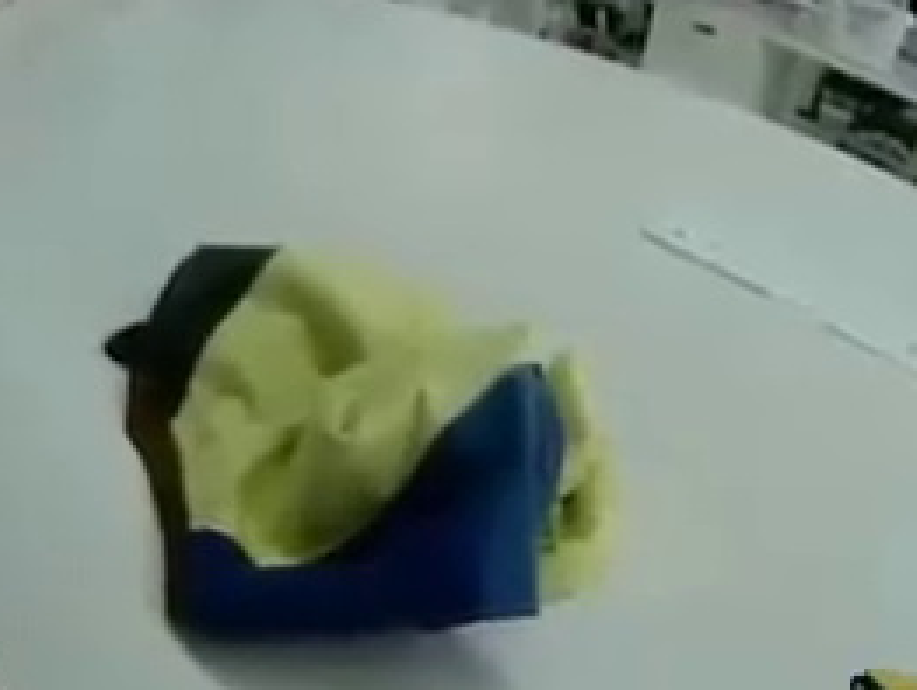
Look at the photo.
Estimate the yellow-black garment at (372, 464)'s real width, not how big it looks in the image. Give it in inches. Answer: I'd say 8.6 inches.
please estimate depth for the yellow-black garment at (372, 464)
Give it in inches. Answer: Maybe 11.4 inches.
